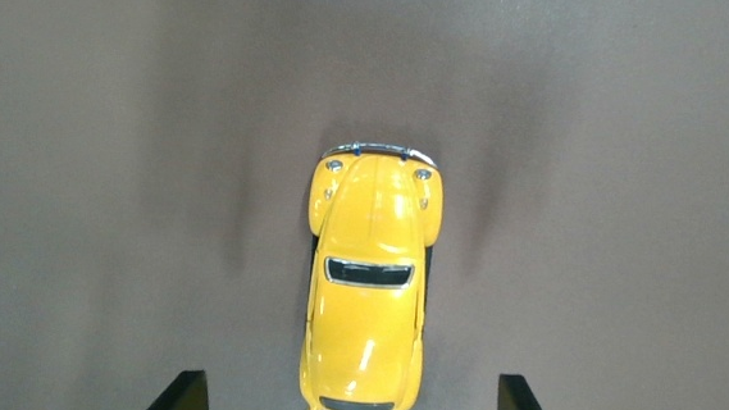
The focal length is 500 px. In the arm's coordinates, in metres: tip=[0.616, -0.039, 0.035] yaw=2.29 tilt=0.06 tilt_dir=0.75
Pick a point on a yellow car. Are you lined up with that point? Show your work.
Yellow car: pixel (377, 195)
Spot straight below the gripper: (358, 377)
Offset right in the picture: about 0.007 m
Offset up in the picture: about 0.061 m
Picture right, in the arm's axes = (cos(yaw), sin(yaw)) = (cos(2.29), sin(2.29)) = (-0.659, 0.752)
Picture up, in the arm's axes = (-sin(yaw), cos(yaw)) = (-0.752, -0.659)
Move = offset right * picture right + offset up * picture up = 0.007 * (-0.659, 0.752) + 0.061 * (-0.752, -0.659) = (-0.050, -0.035) m
New position = tip + move = (0.616, -0.039) + (-0.050, -0.035) = (0.566, -0.074) m
Distance to move = sqrt((-0.050)^2 + (-0.035)^2) = 0.061 m
Lined up (within 0.02 m)? 0.061 >= 0.02, so no
